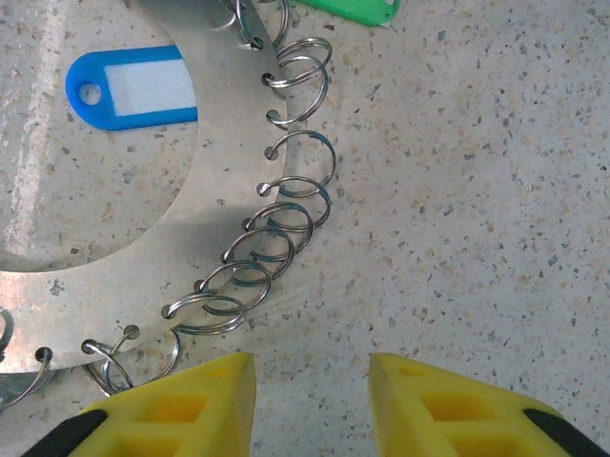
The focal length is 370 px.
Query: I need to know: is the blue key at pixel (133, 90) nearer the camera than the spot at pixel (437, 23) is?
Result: yes
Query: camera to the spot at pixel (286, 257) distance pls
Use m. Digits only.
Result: 0.125
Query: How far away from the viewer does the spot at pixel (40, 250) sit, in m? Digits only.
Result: 0.110
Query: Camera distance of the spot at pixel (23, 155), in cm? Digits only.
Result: 10.8
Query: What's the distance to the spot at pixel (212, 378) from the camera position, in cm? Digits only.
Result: 7.7
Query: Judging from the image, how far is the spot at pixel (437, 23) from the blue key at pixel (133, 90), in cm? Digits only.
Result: 10.7
